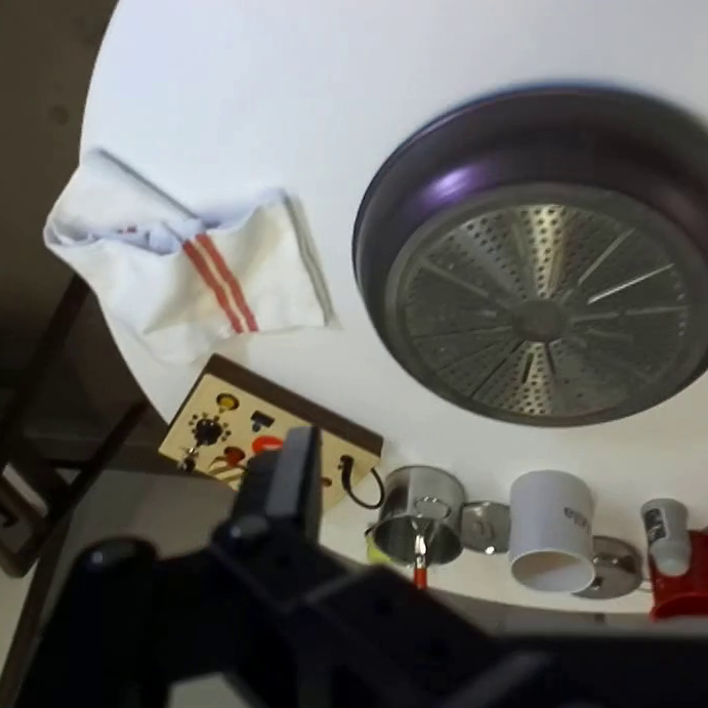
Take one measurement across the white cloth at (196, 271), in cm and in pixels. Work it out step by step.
Actual size ≈ 23.5 cm
Opposite edges: (44, 236), (324, 301)
Apparent size = √((324 − 44)² + (301 − 236)²) = 287 px
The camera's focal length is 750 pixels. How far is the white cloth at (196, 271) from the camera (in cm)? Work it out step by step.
Depth = focal length × actual size / apparent size = 750 × 23.5 / 287 = 61.4 cm
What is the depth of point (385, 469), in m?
0.815
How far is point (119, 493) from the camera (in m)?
2.029
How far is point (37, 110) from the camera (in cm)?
137.8
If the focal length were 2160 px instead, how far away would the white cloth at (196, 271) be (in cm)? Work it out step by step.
Depth = focal length × actual size / apparent size = 2160 × 23.5 / 287 = 176.9 cm
